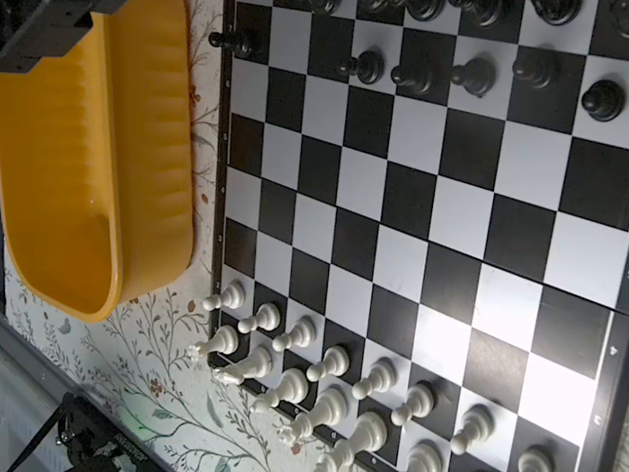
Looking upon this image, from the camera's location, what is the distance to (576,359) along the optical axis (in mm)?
227

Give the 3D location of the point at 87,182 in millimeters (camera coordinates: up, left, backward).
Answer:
(45, 183, -530)

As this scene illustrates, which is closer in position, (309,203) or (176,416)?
(309,203)

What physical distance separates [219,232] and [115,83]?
0.10m

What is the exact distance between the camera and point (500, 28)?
8.91 inches

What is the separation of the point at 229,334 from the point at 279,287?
0.06 m

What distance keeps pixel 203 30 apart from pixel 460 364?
275 millimetres

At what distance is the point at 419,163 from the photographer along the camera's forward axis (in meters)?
0.27

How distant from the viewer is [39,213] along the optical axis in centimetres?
51.7

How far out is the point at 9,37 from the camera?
8.81 inches

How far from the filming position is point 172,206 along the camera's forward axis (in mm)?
421

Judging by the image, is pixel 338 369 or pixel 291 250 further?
pixel 291 250

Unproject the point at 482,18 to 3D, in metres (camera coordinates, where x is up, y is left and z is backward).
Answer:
(0.089, -0.072, -0.223)

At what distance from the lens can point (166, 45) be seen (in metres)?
0.39

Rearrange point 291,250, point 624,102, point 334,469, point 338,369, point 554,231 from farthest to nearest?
1. point 291,250
2. point 338,369
3. point 334,469
4. point 554,231
5. point 624,102

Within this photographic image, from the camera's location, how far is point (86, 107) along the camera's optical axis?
20.31 inches

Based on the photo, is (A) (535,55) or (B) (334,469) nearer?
(A) (535,55)

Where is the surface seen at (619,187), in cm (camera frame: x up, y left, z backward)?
(1.8, -12.4, -20.1)

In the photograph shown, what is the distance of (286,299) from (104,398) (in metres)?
0.31

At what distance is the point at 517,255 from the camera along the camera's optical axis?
240mm

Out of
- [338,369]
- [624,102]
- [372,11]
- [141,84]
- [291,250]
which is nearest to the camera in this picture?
[624,102]

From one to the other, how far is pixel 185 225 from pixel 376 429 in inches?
7.99

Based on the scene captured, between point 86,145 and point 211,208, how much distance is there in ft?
0.52
